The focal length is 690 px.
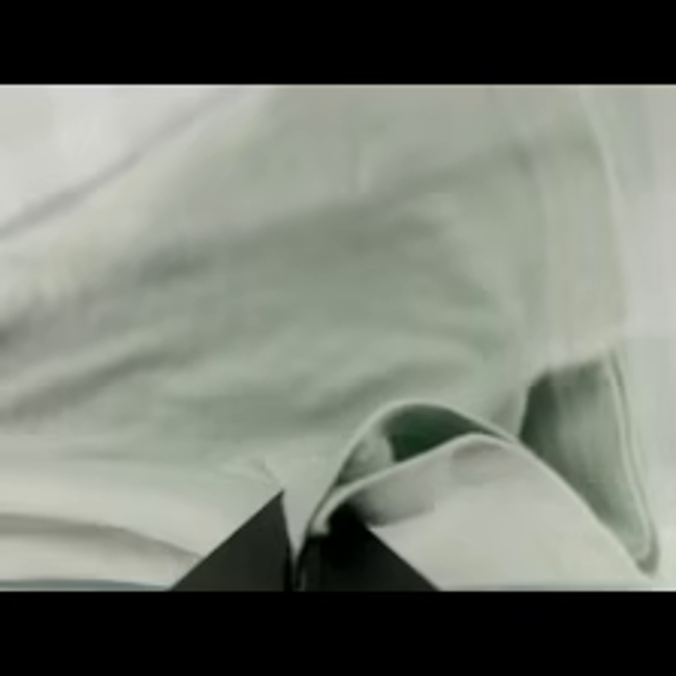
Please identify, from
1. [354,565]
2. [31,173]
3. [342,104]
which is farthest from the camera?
[31,173]

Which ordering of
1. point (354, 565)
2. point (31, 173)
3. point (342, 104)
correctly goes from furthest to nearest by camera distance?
point (31, 173) → point (342, 104) → point (354, 565)

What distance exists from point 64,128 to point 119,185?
4.2 cm

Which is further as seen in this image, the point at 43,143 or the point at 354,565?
the point at 43,143

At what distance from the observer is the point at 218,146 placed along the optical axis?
0.280m

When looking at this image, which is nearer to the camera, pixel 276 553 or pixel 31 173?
pixel 276 553

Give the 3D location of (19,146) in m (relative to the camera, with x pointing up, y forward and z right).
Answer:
(0.113, 0.343, -0.135)

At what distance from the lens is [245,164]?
27.5cm

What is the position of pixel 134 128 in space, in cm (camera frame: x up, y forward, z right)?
(10.8, 30.2, -7.0)

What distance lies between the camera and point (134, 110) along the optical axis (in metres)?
0.300

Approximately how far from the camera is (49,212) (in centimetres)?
34.4

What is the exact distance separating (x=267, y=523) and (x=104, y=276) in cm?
20.2

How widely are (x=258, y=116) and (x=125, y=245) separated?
92mm

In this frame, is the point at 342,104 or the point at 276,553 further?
the point at 342,104

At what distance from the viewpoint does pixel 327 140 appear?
0.837 feet

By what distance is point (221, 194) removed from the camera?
284mm

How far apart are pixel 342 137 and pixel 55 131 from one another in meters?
0.153

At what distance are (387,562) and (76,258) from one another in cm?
25.3

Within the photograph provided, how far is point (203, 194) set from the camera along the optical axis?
28.9 cm

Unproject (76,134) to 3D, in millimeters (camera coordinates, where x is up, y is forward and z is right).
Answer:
(112, 322, -100)

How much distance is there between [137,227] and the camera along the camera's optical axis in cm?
31.4

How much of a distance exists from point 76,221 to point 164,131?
0.235ft

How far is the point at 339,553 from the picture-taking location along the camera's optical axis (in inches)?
5.89
